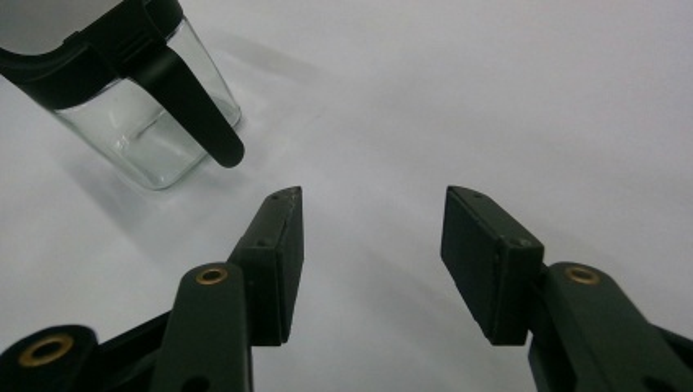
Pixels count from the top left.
Out of pixel [59, 126] and pixel [433, 64], which is closer in?
Pixel [433, 64]
2 in: is pixel [301, 250] farther than that from the camera? (yes/no)
Yes
Compare pixel [380, 222] with pixel [259, 20]: which one is closer to the camera?
Pixel [380, 222]
Based on this photo, what's the distance between pixel [259, 20] and pixel [301, 250]? Report lengths in inches.
9.2 in
How far away from the viewer does pixel [556, 255] sit? Report lengths in inches.
5.4 in
